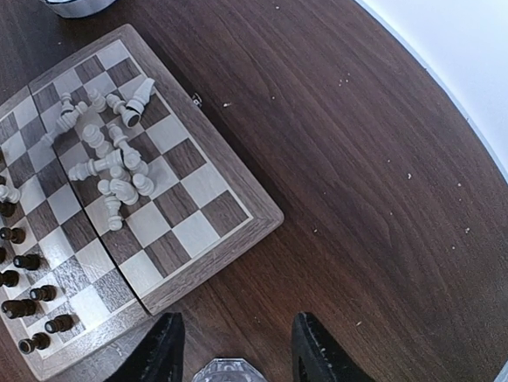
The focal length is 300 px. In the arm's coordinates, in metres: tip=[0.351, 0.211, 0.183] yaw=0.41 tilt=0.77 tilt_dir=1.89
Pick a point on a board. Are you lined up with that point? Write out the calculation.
Board: pixel (208, 211)
Where the gripper would land if it went straight down: (223, 296)
Error right in the image ≈ -0.013 m
Error up in the image ≈ 0.073 m
Image right, in the arm's axes = (cos(yaw), sin(yaw)) = (cos(0.41), sin(0.41)) = (0.917, 0.399)
Image up, in the arm's axes = (-sin(yaw), cos(yaw)) = (-0.399, 0.917)
Move = error right × image right + error up × image up = -0.013 × (0.917, 0.399) + 0.073 × (-0.399, 0.917) = (-0.041, 0.062) m
Goal = tip + move = (0.351, 0.211) + (-0.041, 0.062) = (0.310, 0.273) m
Length of the move = √((-0.041)² + 0.062²) = 0.074 m
Lined up (within 0.02 m)? 0.074 ≥ 0.02, so no
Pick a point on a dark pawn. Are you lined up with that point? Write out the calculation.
Dark pawn: pixel (39, 342)
Where the gripper would land if it went straight down: (223, 296)
Error right in the image ≈ -0.165 m
Error up in the image ≈ -0.054 m
Image right, in the arm's axes = (cos(yaw), sin(yaw)) = (cos(0.41), sin(0.41)) = (0.917, 0.399)
Image up, in the arm's axes = (-sin(yaw), cos(yaw)) = (-0.399, 0.917)
Move = error right × image right + error up × image up = -0.165 × (0.917, 0.399) + (-0.054) × (-0.399, 0.917) = (-0.130, -0.115) m
Goal = tip + move = (0.351, 0.211) + (-0.130, -0.115) = (0.221, 0.096) m
Length of the move = √((-0.130)² + (-0.115)²) = 0.174 m
Lined up (within 0.02 m)? 0.174 ≥ 0.02, so no
